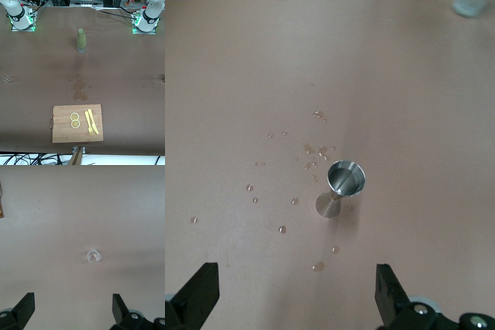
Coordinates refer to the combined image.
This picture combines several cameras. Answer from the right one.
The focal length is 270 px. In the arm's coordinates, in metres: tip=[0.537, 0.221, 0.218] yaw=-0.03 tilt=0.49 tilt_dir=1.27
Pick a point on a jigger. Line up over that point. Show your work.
Jigger: pixel (341, 185)
Where the gripper would land: (287, 272)
Offset right in the image ≈ 0.065 m
Offset up in the image ≈ 0.103 m
Image right, in the arm's axes = (cos(yaw), sin(yaw)) = (cos(-0.03), sin(-0.03)) = (1.000, -0.030)
Image up, in the arm's axes = (-sin(yaw), cos(yaw)) = (0.030, 1.000)
Move = offset right · image right + offset up · image up = 0.065 · (1.000, -0.030) + 0.103 · (0.030, 1.000) = (0.068, 0.101) m
Goal = tip + move = (0.537, 0.221) + (0.068, 0.101) = (0.605, 0.322) m
Distance to move = √(0.068² + 0.101²) = 0.122 m
Lined up before moving (within 0.02 m)? 0.122 ≥ 0.02, so no
